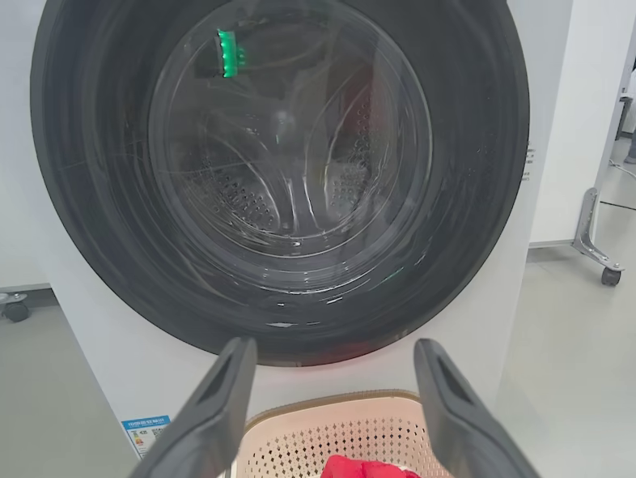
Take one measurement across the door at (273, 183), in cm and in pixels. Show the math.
Physical size ~ 45.3 cm
Edges: (46, 183), (519, 183)
Size in pixels = 519 - 46 = 473 px
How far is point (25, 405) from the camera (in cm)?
76.7
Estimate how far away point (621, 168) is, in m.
2.145
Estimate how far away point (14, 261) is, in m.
1.076
